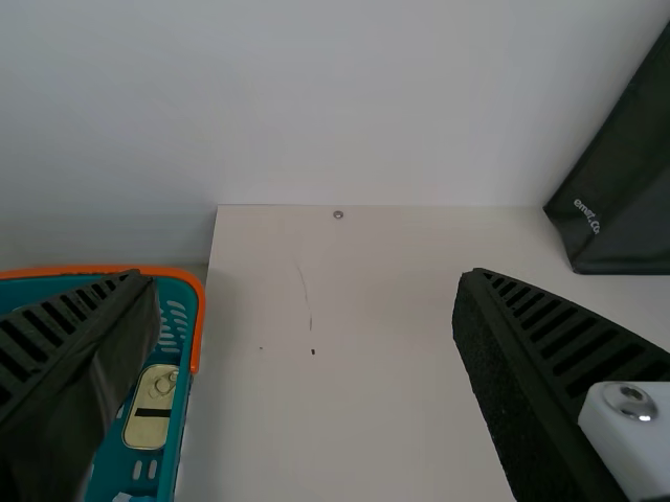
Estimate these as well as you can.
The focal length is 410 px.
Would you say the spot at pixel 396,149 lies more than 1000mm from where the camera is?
no

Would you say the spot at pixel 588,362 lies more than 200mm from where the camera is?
no

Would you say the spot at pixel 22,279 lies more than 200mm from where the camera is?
yes

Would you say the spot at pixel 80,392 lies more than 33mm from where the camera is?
yes

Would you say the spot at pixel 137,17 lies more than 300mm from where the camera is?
yes

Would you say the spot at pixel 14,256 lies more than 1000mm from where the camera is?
no

